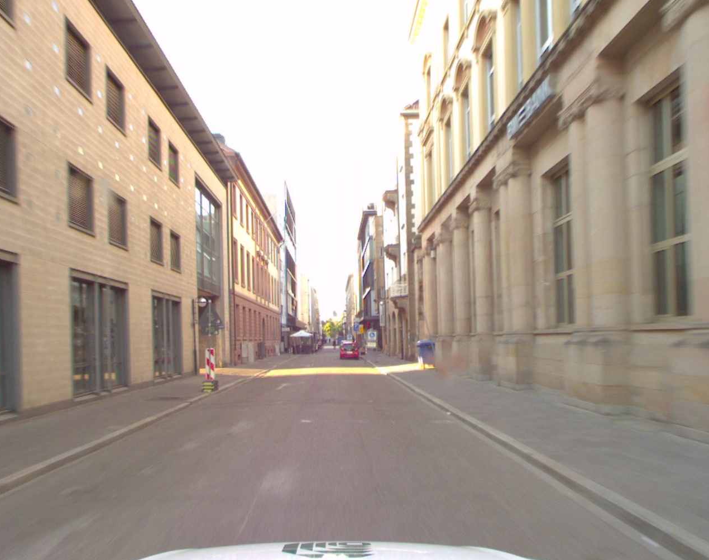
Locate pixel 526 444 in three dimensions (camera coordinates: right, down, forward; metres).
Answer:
(2.36, 2.27, 7.51)

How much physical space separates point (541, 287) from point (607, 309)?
4.18 m

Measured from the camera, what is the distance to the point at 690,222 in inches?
300

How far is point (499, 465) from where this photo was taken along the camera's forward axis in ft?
21.7

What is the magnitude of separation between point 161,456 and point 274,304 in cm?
5177

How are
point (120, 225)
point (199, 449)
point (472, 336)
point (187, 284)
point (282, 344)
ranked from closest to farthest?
1. point (199, 449)
2. point (120, 225)
3. point (472, 336)
4. point (187, 284)
5. point (282, 344)

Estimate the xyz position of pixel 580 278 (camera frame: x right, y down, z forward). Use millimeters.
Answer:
(4368, 24, 10953)

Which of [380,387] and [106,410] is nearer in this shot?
[106,410]

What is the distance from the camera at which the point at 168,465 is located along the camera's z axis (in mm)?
6809

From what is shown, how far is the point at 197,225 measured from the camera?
25949mm

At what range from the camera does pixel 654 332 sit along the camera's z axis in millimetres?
9189

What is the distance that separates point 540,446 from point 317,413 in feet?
17.1

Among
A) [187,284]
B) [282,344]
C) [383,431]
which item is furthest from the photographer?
[282,344]

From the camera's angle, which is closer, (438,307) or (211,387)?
(211,387)

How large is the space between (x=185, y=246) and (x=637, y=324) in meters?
18.8

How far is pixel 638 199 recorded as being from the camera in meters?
9.94

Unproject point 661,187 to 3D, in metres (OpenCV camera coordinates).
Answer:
(5.24, -1.52, 9.92)

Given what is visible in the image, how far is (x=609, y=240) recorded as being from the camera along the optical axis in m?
10.2

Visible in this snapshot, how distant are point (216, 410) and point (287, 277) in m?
61.8

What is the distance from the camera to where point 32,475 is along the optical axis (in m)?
6.45

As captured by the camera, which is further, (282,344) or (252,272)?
(282,344)

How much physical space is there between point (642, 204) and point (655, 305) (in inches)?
68.5

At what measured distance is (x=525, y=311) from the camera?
1452 cm
